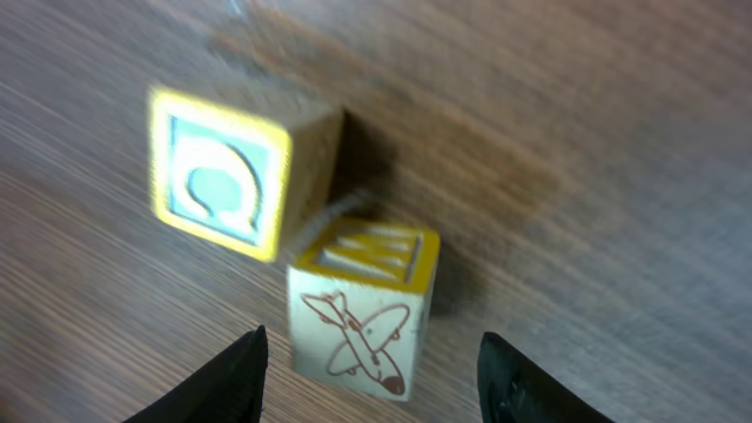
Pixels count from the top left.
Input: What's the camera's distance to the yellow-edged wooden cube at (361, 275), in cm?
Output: 7.9
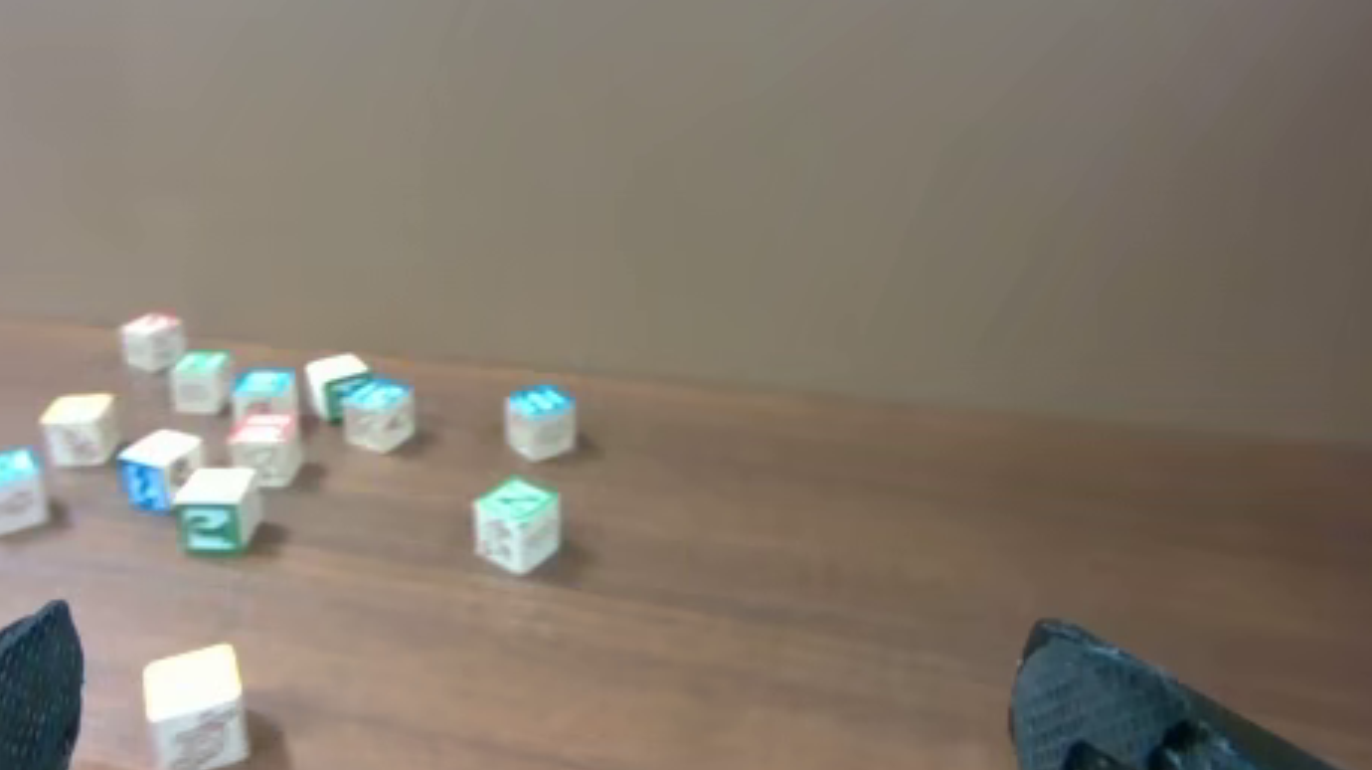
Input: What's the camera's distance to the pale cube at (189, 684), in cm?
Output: 33.7
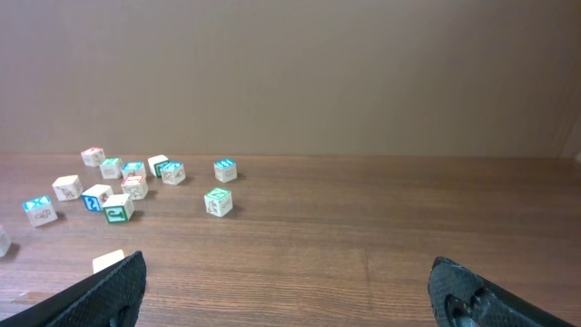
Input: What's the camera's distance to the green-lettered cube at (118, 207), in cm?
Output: 41.9
